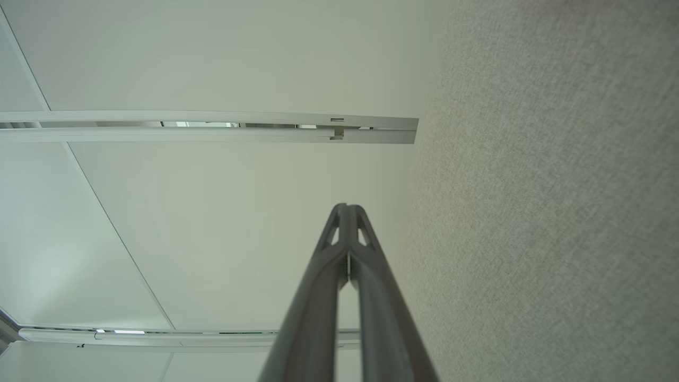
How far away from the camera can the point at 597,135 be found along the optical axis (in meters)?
0.129

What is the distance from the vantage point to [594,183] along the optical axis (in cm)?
13.1

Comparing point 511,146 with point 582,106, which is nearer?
point 582,106

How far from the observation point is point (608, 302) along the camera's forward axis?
0.406 ft

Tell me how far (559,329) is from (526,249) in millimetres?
51

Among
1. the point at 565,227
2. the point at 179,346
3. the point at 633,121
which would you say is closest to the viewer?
the point at 633,121

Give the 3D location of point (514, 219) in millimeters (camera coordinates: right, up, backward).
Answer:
(129, -22, -191)

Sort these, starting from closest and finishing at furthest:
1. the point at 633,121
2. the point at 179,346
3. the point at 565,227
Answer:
the point at 633,121 < the point at 565,227 < the point at 179,346

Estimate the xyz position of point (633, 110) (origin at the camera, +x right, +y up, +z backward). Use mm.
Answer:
(134, 36, -112)

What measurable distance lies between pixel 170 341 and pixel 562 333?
131.6cm

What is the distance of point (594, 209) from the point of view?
131 mm

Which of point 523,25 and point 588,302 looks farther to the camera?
point 523,25

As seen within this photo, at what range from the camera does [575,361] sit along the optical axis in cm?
14.2

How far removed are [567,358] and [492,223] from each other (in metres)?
0.100

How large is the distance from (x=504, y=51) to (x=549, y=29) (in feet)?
0.148

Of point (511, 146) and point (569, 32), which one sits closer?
point (569, 32)

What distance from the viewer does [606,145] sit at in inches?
4.90

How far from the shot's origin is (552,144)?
156mm

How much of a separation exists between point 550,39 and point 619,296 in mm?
149

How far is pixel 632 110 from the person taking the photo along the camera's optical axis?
0.113 m

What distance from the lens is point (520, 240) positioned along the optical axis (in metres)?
0.185

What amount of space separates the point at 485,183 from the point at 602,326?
12.4cm

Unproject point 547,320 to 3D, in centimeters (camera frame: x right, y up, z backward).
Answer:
(13.2, -8.3, -16.1)
